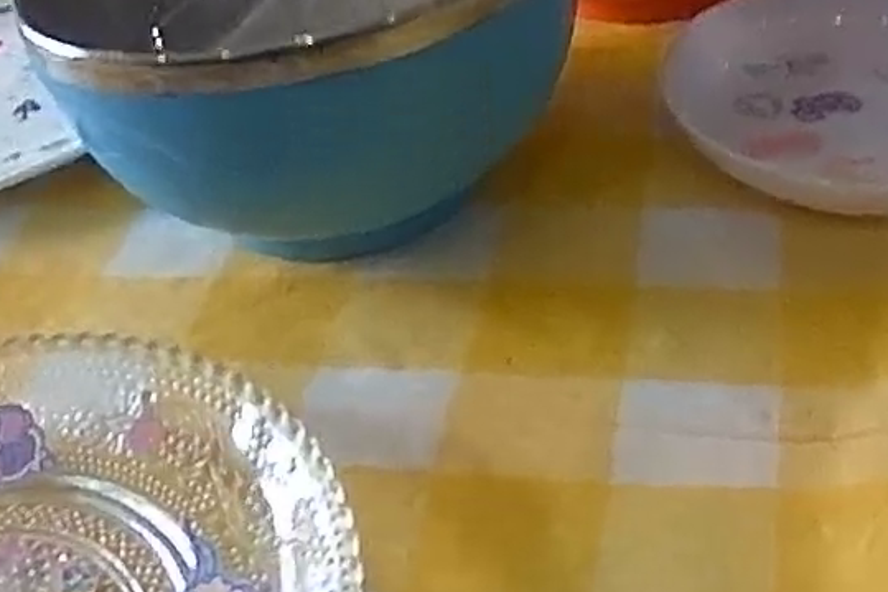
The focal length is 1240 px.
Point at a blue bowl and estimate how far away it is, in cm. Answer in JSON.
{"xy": [348, 45], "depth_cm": 21.0}
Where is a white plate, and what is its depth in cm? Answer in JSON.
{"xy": [842, 96], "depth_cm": 27.6}
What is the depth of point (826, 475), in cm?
20.0
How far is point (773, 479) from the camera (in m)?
0.203
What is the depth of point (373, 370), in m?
0.245
